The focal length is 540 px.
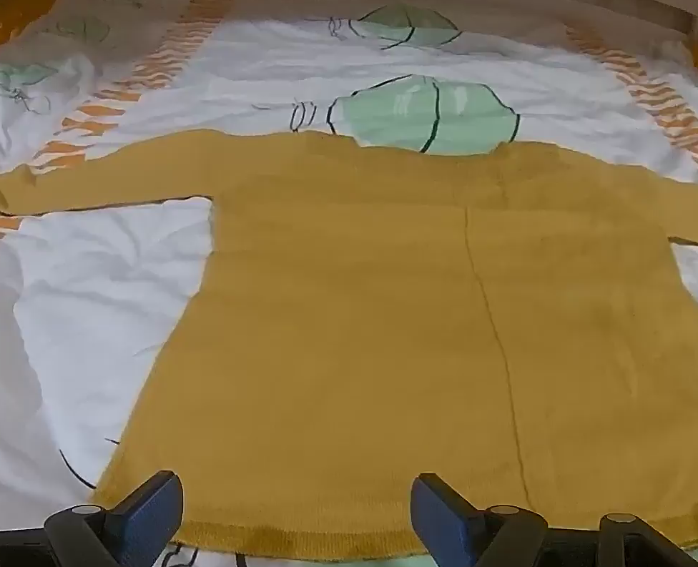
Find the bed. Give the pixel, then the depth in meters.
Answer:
(33, 342), 0.298 meters

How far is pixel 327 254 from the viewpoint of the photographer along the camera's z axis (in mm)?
378

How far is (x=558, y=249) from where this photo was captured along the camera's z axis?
39.9 cm

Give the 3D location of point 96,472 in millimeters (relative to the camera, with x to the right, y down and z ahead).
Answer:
(-127, 93, 236)

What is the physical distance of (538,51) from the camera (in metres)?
0.906

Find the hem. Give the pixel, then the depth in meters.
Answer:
(305,539), 0.208 meters

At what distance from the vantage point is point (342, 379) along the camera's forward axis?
285 mm

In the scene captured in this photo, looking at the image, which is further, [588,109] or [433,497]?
[588,109]

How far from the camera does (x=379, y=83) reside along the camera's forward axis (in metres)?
0.685

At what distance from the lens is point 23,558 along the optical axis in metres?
0.074

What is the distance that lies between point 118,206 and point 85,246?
2.28 inches

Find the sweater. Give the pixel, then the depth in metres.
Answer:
[376, 328], 0.319 metres

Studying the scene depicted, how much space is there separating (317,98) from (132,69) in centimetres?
34.6

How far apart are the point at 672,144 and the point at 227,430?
70.4 centimetres

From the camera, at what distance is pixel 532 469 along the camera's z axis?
9.58 inches

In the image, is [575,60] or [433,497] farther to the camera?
[575,60]

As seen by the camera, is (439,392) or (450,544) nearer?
(450,544)

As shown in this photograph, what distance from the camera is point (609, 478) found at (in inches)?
9.27

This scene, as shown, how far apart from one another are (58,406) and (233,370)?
10.5 centimetres

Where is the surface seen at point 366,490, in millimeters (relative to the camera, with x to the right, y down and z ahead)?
(9, 94, 231)
